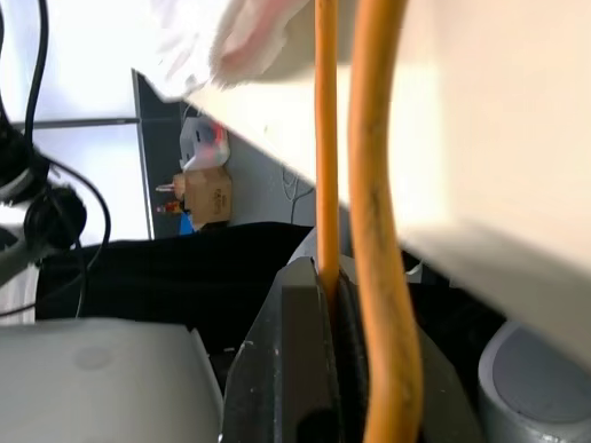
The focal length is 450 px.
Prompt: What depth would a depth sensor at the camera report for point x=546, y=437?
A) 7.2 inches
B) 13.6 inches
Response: A

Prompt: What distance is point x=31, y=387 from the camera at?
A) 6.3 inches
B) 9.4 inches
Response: B

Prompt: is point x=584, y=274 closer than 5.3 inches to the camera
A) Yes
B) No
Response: A

